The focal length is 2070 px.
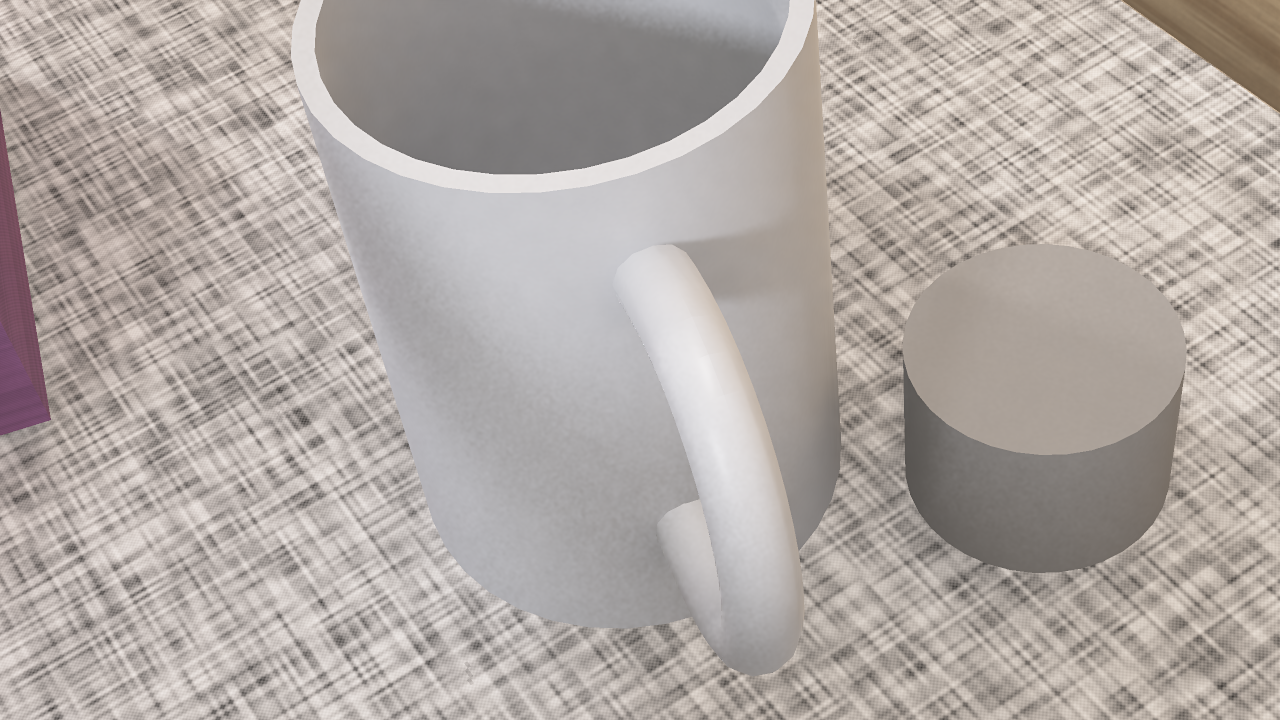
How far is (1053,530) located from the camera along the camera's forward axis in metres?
0.29

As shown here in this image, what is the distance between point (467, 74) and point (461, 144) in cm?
1.2

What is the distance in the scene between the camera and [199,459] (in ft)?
1.09

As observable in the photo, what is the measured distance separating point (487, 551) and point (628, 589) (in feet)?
0.07

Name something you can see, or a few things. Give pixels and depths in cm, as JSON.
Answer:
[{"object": "cylinder", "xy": [1041, 406], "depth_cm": 28.6}]

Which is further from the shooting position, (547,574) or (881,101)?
(881,101)

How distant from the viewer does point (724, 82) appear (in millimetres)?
296

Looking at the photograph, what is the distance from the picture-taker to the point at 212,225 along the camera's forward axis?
0.37 metres

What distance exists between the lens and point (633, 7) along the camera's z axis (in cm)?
29.3

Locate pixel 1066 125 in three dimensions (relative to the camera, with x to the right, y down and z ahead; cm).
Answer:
(7.5, -4.1, 36.1)

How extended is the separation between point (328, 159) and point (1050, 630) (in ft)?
0.40

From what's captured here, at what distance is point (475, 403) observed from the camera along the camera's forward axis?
27.0 centimetres

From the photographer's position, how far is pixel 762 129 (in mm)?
244

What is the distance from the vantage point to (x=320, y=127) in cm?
24.8

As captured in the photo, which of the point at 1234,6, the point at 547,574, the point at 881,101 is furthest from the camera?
the point at 1234,6

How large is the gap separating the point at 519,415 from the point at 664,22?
0.06m

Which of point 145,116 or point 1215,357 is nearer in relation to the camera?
point 1215,357

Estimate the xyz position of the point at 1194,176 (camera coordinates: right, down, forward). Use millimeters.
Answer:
(94, -31, 350)
